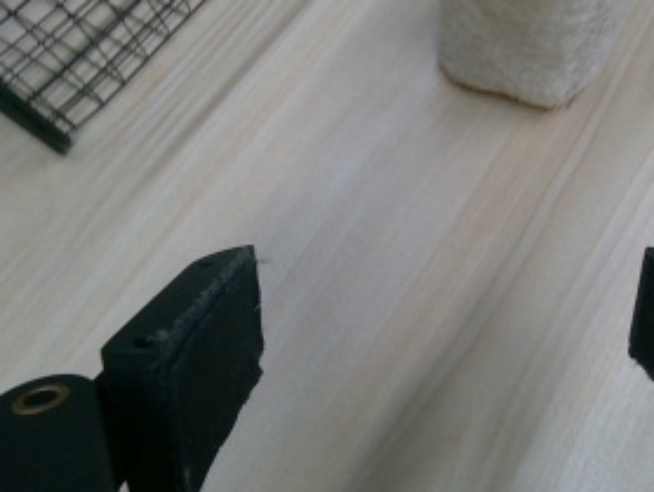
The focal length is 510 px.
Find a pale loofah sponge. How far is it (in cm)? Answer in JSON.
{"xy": [532, 15], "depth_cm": 14.6}
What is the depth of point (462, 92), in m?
0.197
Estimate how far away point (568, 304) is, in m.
0.170
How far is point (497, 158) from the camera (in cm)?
18.7
